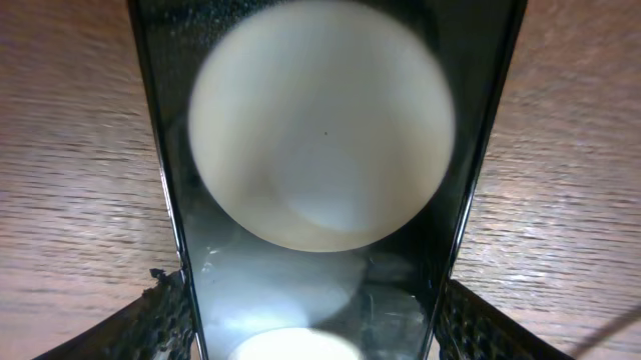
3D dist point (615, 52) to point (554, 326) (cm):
8.5
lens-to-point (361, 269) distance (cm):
9.1
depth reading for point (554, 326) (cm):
10.5
